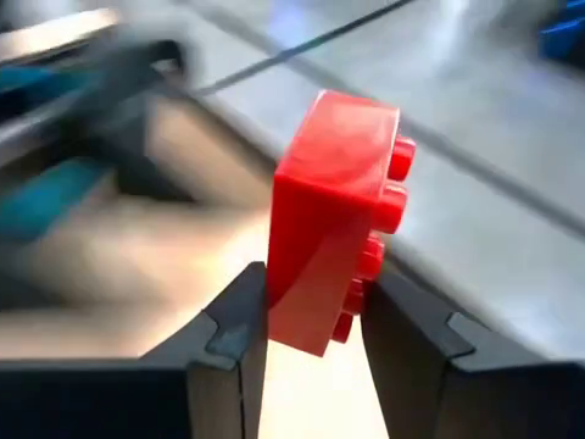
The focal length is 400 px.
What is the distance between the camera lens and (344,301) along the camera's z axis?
0.098 m

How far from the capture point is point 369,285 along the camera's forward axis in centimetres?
9.4

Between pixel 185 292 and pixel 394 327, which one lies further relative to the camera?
pixel 185 292

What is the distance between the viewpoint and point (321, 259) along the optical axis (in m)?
0.085

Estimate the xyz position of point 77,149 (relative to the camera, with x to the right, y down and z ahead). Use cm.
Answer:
(-8.4, -2.7, 14.9)

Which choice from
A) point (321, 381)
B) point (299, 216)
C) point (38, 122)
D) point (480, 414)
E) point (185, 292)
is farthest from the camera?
point (185, 292)

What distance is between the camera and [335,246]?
83 millimetres

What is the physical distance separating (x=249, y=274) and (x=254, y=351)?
0.025 metres

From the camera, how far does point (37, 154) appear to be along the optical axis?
13.8 centimetres

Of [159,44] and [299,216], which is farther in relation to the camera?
[159,44]

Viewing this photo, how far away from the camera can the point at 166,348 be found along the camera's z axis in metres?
0.061

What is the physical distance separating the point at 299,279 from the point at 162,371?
0.057 m

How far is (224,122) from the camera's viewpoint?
473 millimetres

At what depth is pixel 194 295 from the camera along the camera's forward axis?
0.342 m

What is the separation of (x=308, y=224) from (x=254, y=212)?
32.5 cm

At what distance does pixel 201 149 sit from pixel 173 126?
0.190 ft

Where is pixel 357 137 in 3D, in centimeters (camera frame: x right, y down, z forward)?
(1.4, -1.7, 8.4)

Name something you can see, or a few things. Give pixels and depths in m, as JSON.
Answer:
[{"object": "red studded brick", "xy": [334, 207], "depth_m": 0.077}]
